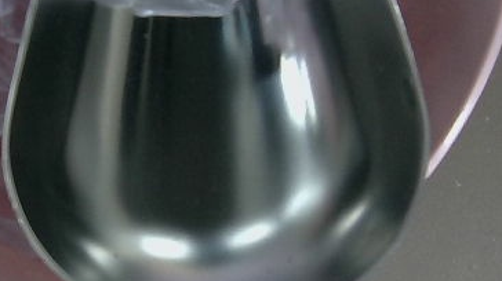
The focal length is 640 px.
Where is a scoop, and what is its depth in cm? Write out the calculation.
Location: (211, 171)
Edges: (26, 230), (397, 230)
Size in the image = 397 - 26 = 371 px
True size: about 7.9 cm
Distance from the camera = focal length * true size / size in the image = 640 * 7.9 / 371 = 13.6 cm
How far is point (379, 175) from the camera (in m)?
0.138
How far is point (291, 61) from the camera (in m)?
0.142
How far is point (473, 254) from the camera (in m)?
0.272
